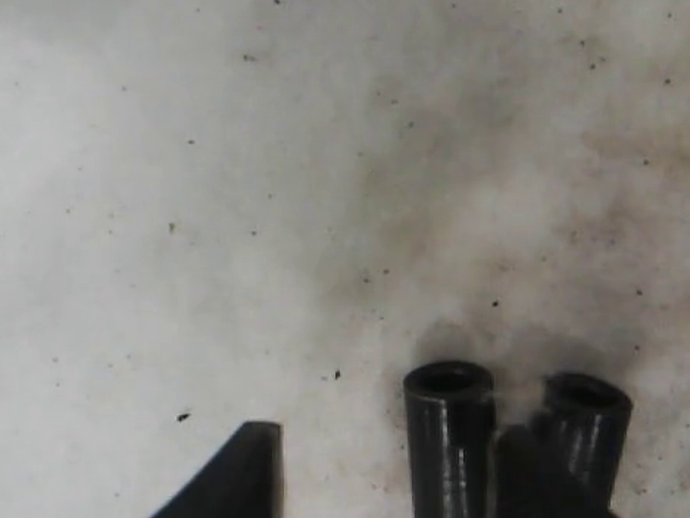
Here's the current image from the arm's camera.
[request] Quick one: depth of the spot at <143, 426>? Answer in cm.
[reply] The range from the camera to the spot at <143, 426> is 16.4 centimeters.
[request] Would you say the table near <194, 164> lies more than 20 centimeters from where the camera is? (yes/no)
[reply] no
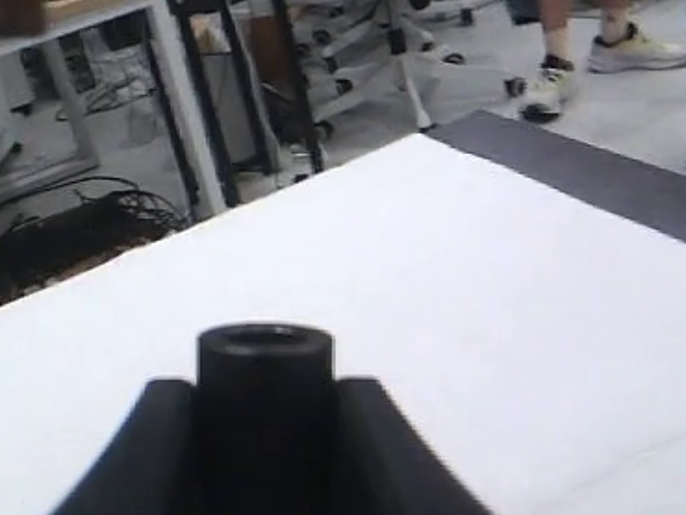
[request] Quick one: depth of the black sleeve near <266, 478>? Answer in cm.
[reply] The range from the camera to the black sleeve near <266, 478> is 10.7 centimeters.
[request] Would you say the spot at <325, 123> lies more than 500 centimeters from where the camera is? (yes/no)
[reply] no
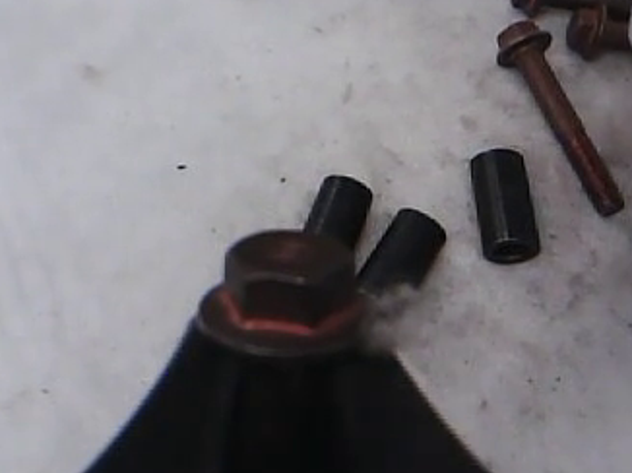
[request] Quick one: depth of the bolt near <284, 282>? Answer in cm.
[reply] The range from the camera to the bolt near <284, 282> is 10.6 centimeters.
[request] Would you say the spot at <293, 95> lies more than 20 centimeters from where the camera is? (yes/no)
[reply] yes
